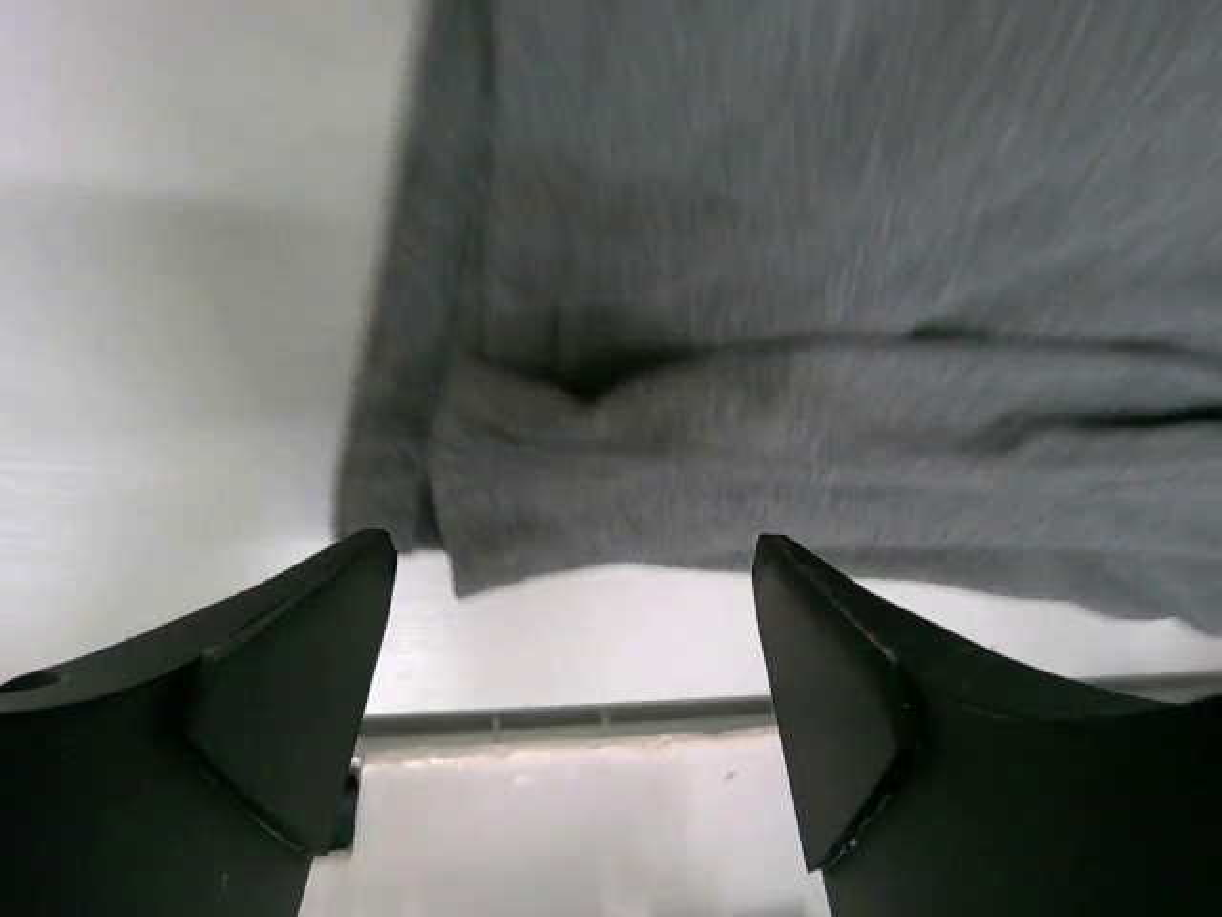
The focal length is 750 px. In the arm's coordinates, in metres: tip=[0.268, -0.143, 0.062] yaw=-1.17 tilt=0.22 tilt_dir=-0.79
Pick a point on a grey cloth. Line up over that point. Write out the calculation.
Grey cloth: pixel (842, 276)
Spot straight below the gripper: (537, 402)
Error right in the picture: about 0.069 m
Error up in the picture: about 0.028 m
Picture right, in the arm's axes = (cos(yaw), sin(yaw)) = (cos(-1.17), sin(-1.17)) = (0.390, -0.921)
Picture up, in the arm's axes = (-sin(yaw), cos(yaw)) = (0.921, 0.390)
Move = error right * picture right + error up * picture up = 0.069 * (0.390, -0.921) + 0.028 * (0.921, 0.390) = (0.053, -0.053) m
New position = tip + move = (0.268, -0.143) + (0.053, -0.053) = (0.321, -0.196) m
Distance to move = sqrt(0.053^2 + (-0.053)^2) = 0.075 m
Lined up already (within 0.02 m)? 0.075 >= 0.02, so no
